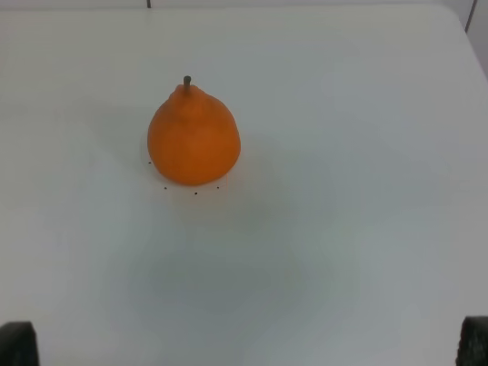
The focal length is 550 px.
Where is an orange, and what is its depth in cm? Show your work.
Location: (193, 136)
Endpoints: (157, 109), (229, 170)
Apparent span = √((229 − 157)² + (170 − 109)²) = 94 px
True span ≈ 8.0 cm
Depth = focal length × true span / apparent span = 550 × 8.0 / 94 = 46.8 cm
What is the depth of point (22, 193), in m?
0.48
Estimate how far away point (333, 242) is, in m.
0.45
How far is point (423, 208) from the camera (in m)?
0.48
